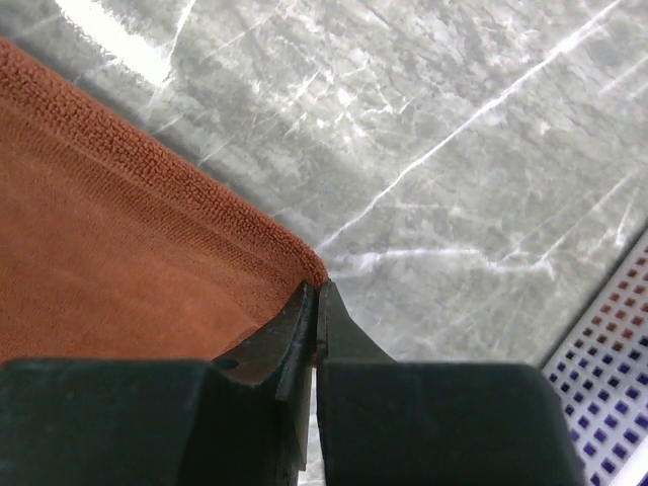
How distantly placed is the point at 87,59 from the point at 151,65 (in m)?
0.027

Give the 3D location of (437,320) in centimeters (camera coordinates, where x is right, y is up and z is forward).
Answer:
(7.3, -5.5, 27.3)

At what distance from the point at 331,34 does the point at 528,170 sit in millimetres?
153

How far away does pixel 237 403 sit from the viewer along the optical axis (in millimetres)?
44

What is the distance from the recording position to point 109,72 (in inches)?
7.20

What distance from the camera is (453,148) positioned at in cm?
24.2

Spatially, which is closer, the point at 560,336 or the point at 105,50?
the point at 105,50

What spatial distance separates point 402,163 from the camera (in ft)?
0.772

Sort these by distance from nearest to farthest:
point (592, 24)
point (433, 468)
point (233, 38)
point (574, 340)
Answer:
point (433, 468), point (233, 38), point (592, 24), point (574, 340)

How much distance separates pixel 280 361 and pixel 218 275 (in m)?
0.124

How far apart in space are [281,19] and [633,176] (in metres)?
0.269

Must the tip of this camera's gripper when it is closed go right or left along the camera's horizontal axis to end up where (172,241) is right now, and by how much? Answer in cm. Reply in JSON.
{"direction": "left", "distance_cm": 6.8}

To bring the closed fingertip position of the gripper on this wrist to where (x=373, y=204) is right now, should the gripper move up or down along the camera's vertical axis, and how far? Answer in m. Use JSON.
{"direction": "up", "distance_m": 0.040}

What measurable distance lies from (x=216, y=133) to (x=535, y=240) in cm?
22.2

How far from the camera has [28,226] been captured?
16.7 centimetres

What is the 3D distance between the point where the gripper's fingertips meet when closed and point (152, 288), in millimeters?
91

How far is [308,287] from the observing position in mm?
137

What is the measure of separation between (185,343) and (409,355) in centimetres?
14.9

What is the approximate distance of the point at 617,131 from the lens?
273 millimetres

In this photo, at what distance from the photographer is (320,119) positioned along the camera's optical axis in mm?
216

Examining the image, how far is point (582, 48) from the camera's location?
248 mm

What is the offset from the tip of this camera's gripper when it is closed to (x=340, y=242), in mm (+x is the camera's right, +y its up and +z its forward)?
(10, 18, 88)

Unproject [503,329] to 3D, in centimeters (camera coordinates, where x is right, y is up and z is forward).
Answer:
(12.6, -6.5, 29.2)

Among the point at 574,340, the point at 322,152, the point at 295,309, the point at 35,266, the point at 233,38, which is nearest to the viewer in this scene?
the point at 295,309

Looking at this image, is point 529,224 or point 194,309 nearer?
point 194,309

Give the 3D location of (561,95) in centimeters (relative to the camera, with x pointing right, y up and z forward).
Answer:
(14.7, 9.3, 25.3)

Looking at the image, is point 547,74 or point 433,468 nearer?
point 433,468
